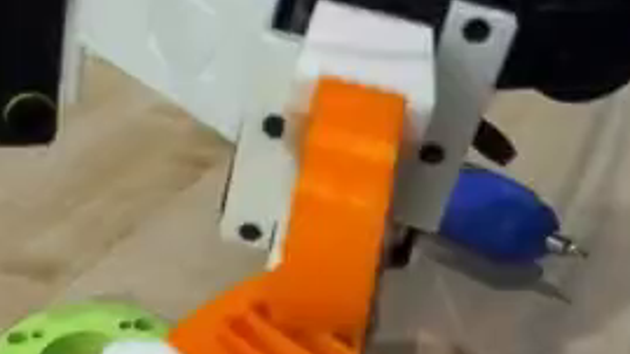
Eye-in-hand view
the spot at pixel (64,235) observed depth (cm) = 50.1
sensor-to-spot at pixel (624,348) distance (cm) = 42.5
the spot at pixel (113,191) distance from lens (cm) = 54.5
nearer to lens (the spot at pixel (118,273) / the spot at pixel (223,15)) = spot at pixel (223,15)
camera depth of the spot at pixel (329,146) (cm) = 17.3
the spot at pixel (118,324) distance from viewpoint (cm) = 40.0
